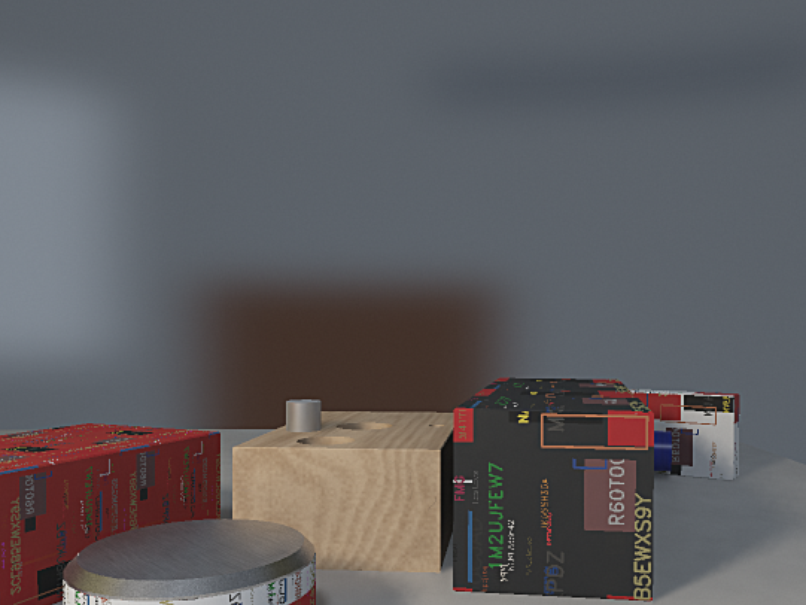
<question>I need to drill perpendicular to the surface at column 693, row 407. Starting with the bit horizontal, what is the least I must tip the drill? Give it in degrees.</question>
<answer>0</answer>
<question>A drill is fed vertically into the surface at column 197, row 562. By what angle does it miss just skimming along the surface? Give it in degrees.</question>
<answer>90</answer>
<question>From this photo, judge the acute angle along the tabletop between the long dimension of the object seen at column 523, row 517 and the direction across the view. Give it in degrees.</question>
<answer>78</answer>
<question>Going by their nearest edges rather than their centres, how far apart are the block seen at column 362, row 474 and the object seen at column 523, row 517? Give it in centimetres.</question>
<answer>1.0</answer>
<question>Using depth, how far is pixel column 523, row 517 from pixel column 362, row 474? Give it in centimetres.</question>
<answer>8.1</answer>
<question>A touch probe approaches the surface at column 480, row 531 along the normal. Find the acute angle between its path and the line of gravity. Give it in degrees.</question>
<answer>90</answer>
